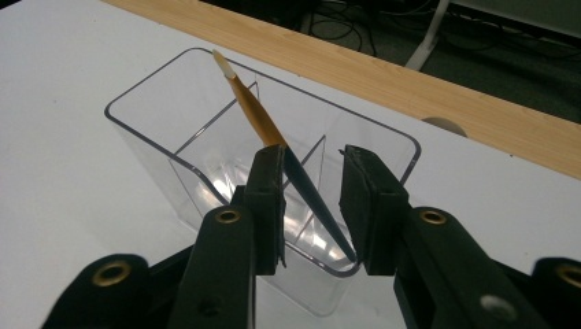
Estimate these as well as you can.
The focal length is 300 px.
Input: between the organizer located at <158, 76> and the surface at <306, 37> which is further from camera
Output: I'd go with the surface at <306, 37>.
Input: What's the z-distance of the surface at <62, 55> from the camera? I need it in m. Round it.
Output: Approximately 0.33m.
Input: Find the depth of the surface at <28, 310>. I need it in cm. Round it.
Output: 18cm from the camera.
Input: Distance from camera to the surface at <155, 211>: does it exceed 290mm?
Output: nope
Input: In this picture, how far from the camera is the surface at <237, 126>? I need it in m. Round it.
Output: Close to 0.16m.
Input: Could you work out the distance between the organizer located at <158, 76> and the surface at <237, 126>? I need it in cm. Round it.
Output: They're about 5cm apart.
